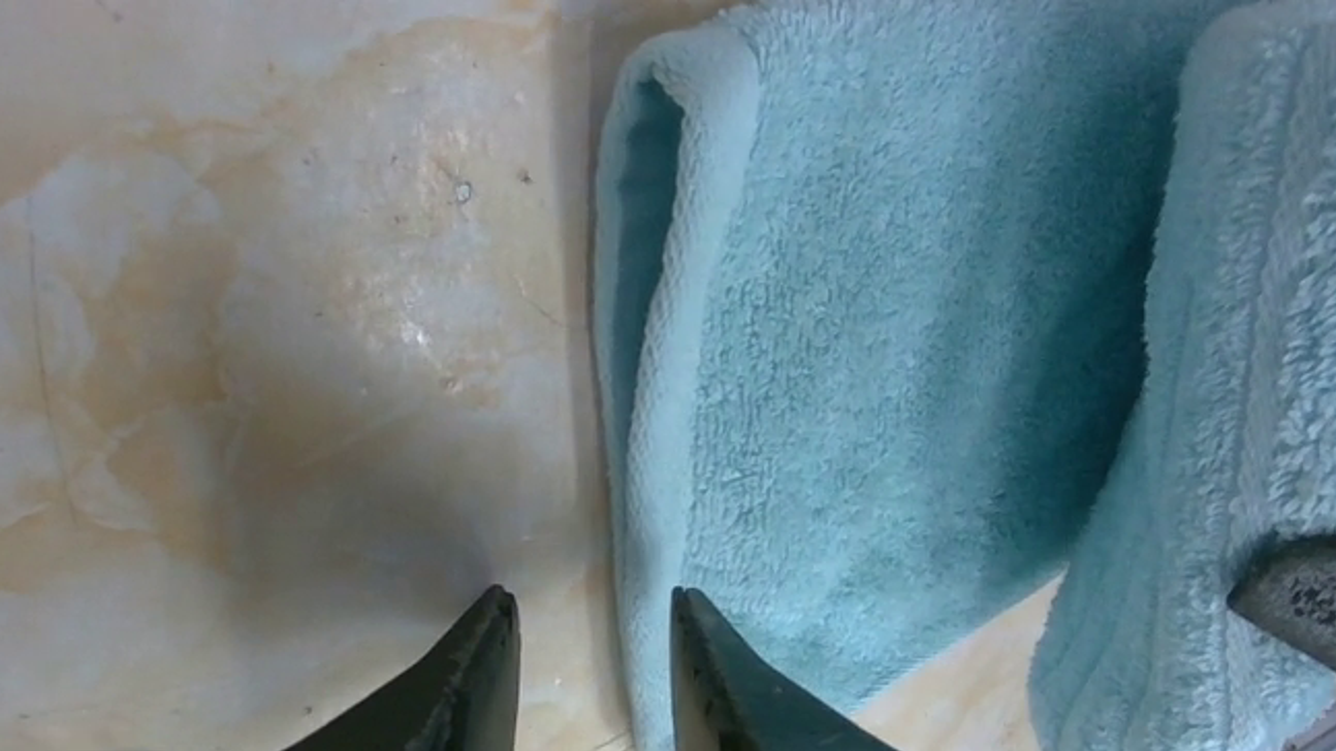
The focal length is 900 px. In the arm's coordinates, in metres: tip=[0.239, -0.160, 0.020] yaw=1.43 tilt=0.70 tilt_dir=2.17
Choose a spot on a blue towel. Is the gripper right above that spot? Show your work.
Blue towel: pixel (1287, 444)
Where the gripper would land: (564, 586)
Error right in the picture ≈ 0.080 m
Error up in the picture ≈ 0.034 m
Picture right, in the arm's axes = (cos(yaw), sin(yaw)) = (cos(1.43), sin(1.43)) = (0.140, 0.990)
Picture up, in the arm's axes = (-sin(yaw), cos(yaw)) = (-0.990, 0.140)
Move = error right × picture right + error up × picture up = 0.080 × (0.140, 0.990) + 0.034 × (-0.990, 0.140) = (-0.022, 0.084) m
Target = tip + move = (0.239, -0.160) + (-0.022, 0.084) = (0.217, -0.076) m
Distance to move = √((-0.022)² + 0.084²) = 0.087 m
Lined up (within 0.02 m)? 0.087 ≥ 0.02, so no
